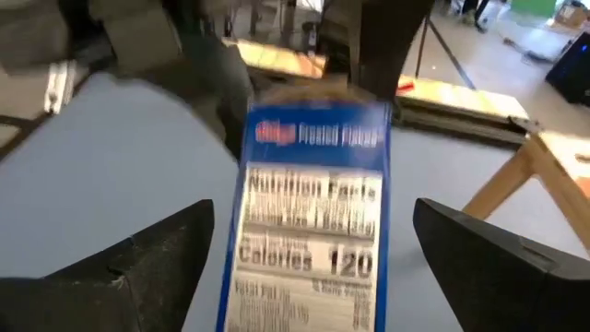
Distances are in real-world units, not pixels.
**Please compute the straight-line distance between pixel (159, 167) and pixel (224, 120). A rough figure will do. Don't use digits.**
Two hundred seventy-six millimetres.

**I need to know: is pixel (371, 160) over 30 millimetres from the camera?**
Yes.

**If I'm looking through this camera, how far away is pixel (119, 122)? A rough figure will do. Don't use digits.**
Three hundred eighty-nine millimetres.

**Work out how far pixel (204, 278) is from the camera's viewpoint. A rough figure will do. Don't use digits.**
Two hundred seventy millimetres.

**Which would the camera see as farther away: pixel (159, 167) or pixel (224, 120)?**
Pixel (159, 167).

